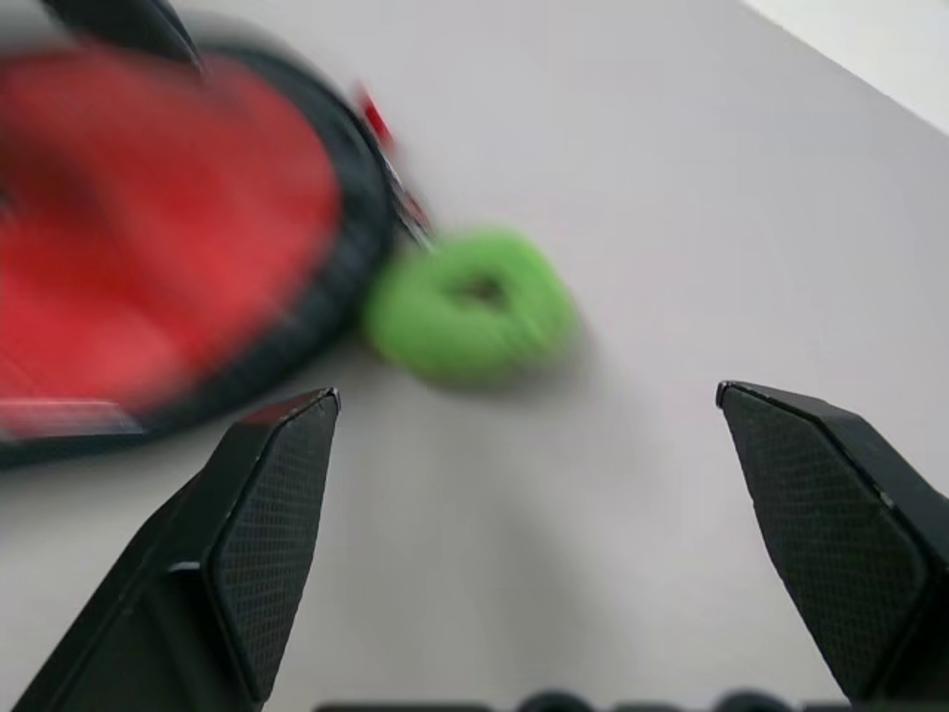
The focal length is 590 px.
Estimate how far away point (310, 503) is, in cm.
8.8
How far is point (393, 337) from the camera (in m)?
0.176
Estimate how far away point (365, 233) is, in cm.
19.5
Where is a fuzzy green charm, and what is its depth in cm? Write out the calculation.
Pixel: (469, 310)
Endpoints: (372, 344), (557, 276)
Apparent span = sqrt((557 - 372)**2 + (344 - 276)**2) = 197 px
Physical span ~ 6.1 cm
Distance = focal length * physical span / apparent span = 590 * 6.1 / 197 = 18.3 cm
